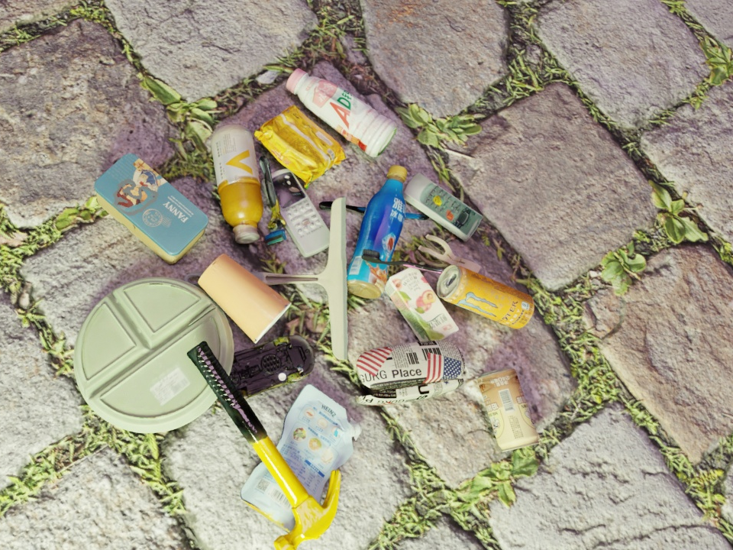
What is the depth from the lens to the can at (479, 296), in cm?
108.2
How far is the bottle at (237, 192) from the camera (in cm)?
109.5
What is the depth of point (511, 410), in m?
1.014
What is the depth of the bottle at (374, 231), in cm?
110.1
